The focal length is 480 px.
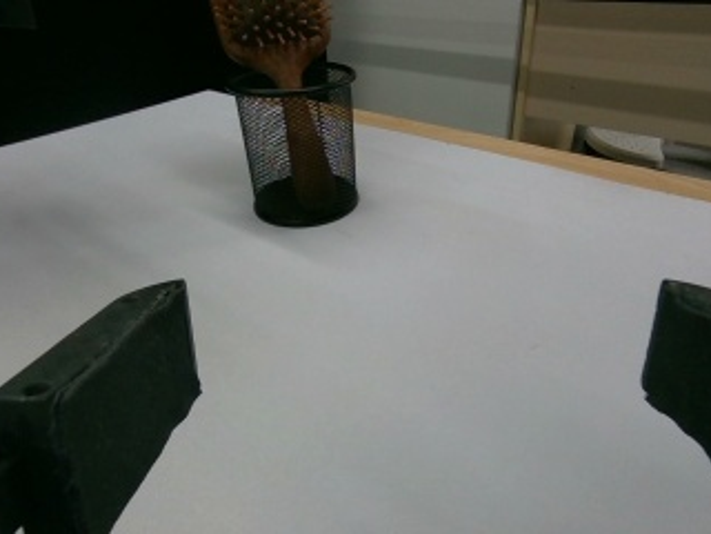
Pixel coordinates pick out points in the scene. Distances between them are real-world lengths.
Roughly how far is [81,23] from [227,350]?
1.01 m

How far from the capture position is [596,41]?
1248 millimetres

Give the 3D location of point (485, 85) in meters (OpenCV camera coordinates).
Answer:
(0.405, -0.563, 1.481)

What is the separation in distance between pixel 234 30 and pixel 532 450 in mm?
321

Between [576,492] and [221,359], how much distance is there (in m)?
0.17

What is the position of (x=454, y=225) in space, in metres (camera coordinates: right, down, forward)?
(0.072, -0.030, 0.347)

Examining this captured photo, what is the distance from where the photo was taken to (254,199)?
0.40m

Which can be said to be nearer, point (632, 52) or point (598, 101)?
point (632, 52)

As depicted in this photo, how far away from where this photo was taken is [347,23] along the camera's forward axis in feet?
5.59

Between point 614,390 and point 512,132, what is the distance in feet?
4.70

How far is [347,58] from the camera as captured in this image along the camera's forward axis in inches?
70.12

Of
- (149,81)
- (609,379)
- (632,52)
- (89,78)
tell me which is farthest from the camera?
(632,52)

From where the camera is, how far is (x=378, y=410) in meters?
0.21

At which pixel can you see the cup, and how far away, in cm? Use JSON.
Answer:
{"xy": [296, 143], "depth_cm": 32.6}

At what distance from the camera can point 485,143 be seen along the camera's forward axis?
511 millimetres

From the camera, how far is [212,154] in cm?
49.6

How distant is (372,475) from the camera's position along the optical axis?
0.19 metres
